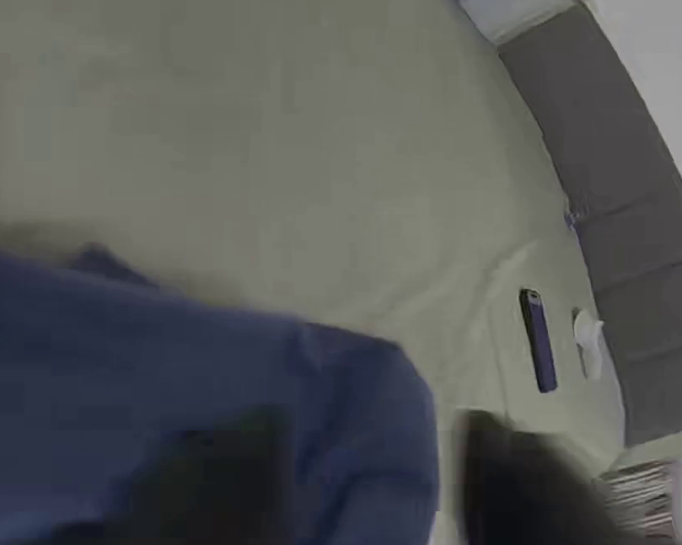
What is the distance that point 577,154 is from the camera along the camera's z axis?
3.337ft

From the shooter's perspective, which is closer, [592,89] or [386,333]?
[386,333]

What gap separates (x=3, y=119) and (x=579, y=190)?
42.67 inches

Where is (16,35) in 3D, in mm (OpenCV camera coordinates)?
(-166, -112, 185)

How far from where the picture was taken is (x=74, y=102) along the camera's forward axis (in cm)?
20.8

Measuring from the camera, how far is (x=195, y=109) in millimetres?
275

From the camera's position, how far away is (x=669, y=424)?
76.0 cm

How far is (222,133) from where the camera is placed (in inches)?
11.38

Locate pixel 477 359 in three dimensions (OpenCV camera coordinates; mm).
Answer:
(141, 93, 483)

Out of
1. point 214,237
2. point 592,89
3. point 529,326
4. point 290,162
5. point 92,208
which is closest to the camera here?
point 92,208

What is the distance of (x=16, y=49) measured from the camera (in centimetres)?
18.5

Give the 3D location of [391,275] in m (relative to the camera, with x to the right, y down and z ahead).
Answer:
(0.042, 0.003, 0.397)

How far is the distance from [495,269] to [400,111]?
9.31 inches

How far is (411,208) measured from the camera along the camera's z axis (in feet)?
1.526

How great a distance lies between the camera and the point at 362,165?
16.38 inches

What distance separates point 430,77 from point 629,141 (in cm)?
61.1

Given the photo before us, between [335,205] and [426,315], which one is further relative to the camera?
[426,315]

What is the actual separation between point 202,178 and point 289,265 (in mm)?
78

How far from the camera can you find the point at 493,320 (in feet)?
1.786

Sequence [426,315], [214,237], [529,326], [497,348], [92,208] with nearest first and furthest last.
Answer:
1. [92,208]
2. [214,237]
3. [426,315]
4. [497,348]
5. [529,326]

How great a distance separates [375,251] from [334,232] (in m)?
0.050

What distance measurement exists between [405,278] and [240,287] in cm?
18.5

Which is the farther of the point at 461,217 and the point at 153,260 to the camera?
the point at 461,217
